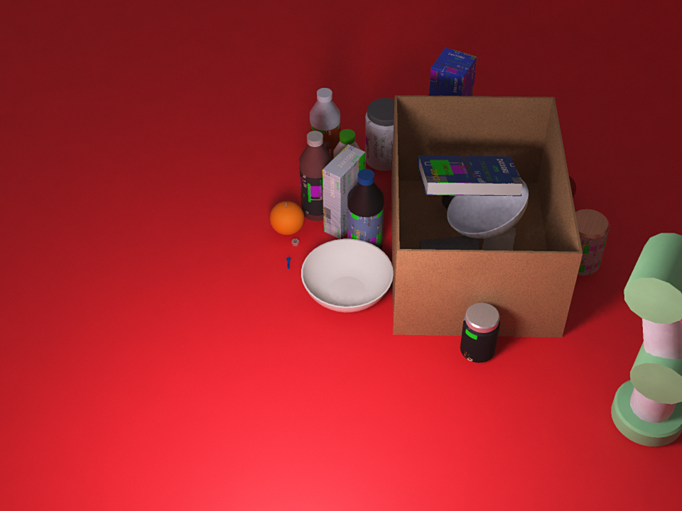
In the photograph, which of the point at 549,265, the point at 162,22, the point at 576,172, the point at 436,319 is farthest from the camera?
the point at 162,22

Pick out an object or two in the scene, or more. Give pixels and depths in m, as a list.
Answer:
- book (469, 175): 1.848 m
- bowl (486, 213): 1.935 m

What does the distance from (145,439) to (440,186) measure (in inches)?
26.21

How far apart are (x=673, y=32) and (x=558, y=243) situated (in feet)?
2.866

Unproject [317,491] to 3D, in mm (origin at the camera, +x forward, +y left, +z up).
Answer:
(1629, 36, -373)

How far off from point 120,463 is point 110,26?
1217mm

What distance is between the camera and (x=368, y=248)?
1921 millimetres

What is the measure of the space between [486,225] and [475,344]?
264 mm

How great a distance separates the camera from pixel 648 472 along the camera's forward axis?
1648 millimetres

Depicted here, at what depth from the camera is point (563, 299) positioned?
1.756m

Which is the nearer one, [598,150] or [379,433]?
[379,433]

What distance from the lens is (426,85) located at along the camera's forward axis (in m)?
2.317

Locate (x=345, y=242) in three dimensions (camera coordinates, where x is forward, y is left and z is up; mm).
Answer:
(1925, -9, 25)

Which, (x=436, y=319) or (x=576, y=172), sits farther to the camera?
(x=576, y=172)

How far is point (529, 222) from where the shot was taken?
202.1 cm

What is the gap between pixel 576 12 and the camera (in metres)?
2.505

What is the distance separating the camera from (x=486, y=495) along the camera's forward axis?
5.324ft

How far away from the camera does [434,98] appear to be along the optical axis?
1945mm
